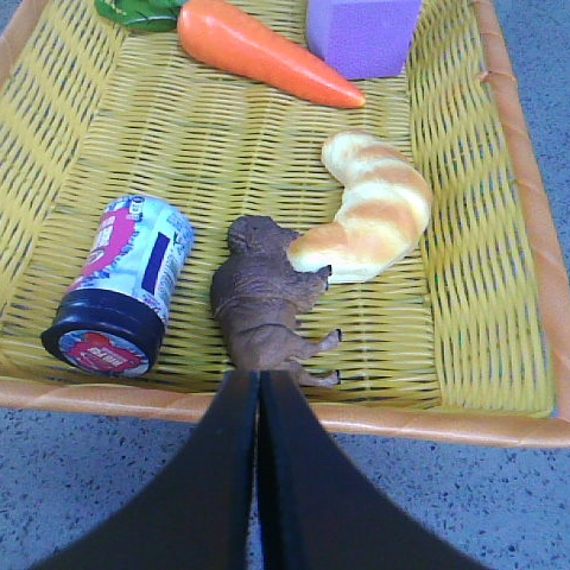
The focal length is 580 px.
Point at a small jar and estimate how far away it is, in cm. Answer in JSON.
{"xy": [107, 329], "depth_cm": 24.2}
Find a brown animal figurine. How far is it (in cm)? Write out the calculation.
Position in the image: (259, 293)
Opposite edges: (211, 301), (315, 301)
Apparent size = 315 − 211 = 104 px
Physical size ≈ 5.2 cm
Depth = focal length × physical size ÷ apparent size = 580 × 5.2 ÷ 104 = 29.0 cm
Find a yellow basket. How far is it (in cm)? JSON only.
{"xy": [83, 113], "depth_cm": 37.5}
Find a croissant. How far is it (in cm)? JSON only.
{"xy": [381, 220], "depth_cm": 30.4}
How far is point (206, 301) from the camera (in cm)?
30.9
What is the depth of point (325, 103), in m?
0.404
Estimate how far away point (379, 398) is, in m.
0.280
